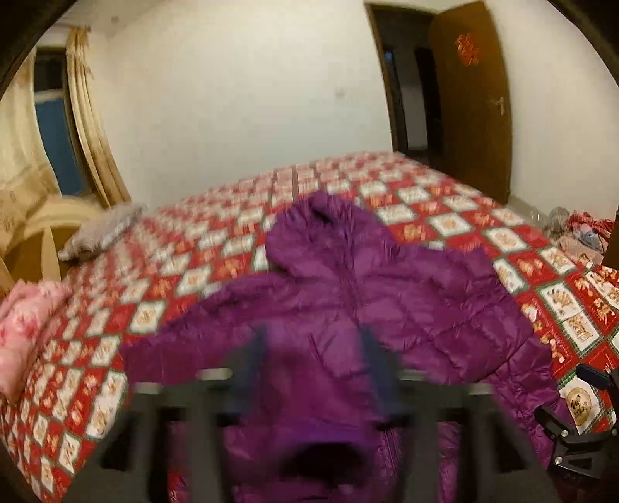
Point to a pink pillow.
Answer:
(27,329)

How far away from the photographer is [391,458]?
14.7cm

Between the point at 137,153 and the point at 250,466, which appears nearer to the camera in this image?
the point at 250,466

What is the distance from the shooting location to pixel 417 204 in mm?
564

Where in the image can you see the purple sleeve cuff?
[310,418]

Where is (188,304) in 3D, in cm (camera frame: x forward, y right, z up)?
(41.8, -24.0, -7.5)

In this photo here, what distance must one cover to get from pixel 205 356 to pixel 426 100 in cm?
451.3

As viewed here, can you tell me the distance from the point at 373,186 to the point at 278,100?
5.159 ft

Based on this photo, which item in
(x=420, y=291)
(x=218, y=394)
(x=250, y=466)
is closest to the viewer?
(x=218, y=394)

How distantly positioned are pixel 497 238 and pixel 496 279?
0.603 ft

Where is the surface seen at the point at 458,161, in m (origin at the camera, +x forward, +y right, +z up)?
(2.092, 1.625, 1.168)

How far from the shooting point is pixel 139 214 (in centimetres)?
124.4

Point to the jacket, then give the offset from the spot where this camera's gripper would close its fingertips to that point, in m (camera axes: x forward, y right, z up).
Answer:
[387, 294], offset (0.177, 0.102, -0.003)

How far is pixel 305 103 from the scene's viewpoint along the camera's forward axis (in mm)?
1716

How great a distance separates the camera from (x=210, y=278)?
473 mm

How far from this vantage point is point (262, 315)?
326 mm

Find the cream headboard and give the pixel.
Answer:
(43, 228)

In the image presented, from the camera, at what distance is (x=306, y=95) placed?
1.676m

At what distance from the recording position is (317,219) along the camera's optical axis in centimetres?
52.6

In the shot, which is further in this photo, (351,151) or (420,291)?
(351,151)

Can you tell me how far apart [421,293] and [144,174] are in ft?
8.082
